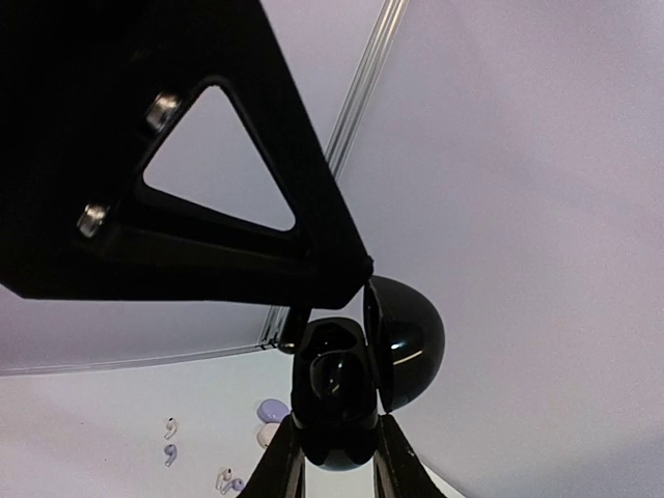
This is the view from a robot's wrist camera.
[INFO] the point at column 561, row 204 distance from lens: 41.5 centimetres
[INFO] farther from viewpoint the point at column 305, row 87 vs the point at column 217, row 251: the point at column 305, row 87
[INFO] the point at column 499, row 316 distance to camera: 46.9 centimetres
